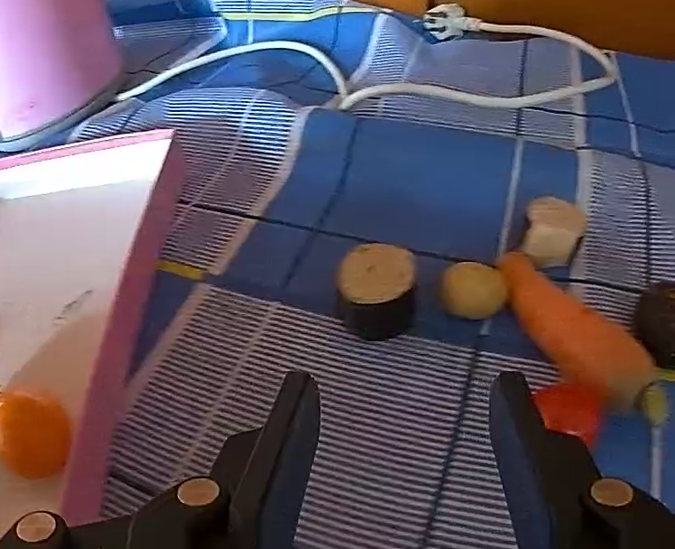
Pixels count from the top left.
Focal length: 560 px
Prompt: How far from the camera would you say the point at [233, 337] is? No need to be exact.
Response: Approximately 0.25 m.

Prompt: the point at [262, 519] or the point at [578, 87] nearer to camera
Response: Going with the point at [262, 519].

Prompt: What's nearer the camera in this picture, the point at [89, 171] or the point at [386, 418]?
Response: That's the point at [386, 418].

